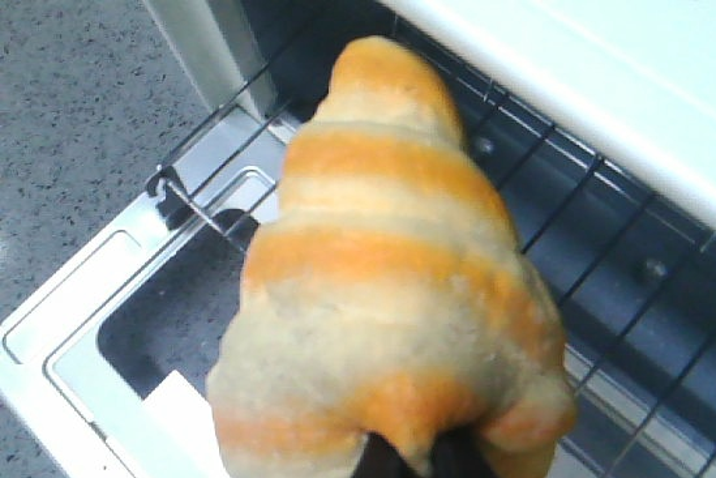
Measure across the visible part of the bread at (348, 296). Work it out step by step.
Actual size ≈ 5.7 cm
Edges: (229, 326), (520, 254)
Apparent size = √((520 − 229)² + (326 − 254)²) = 300 px
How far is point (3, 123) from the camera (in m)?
0.354
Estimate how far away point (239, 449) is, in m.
0.112
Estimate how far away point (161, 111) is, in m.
0.352
